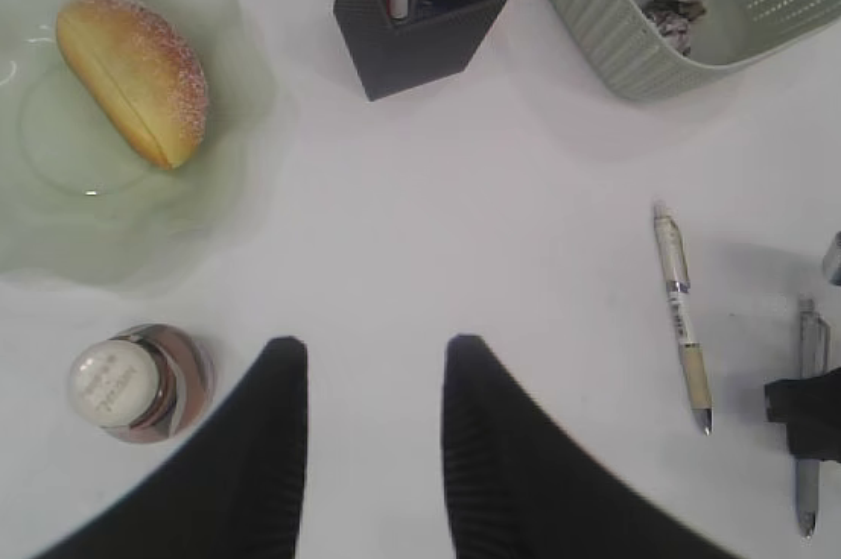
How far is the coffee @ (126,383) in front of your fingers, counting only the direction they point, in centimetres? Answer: 13.7 cm.
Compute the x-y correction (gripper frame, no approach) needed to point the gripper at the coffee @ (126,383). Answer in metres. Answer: Left 0.092 m / down 0.095 m.
